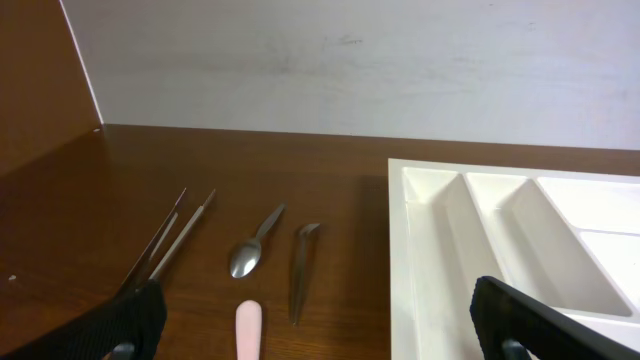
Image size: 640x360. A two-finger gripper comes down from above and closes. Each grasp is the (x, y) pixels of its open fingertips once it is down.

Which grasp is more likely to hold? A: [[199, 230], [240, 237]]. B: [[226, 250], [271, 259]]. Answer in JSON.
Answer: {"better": "B", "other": "misses"}

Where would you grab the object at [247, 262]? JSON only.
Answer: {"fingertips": [[232, 247], [268, 263]]}

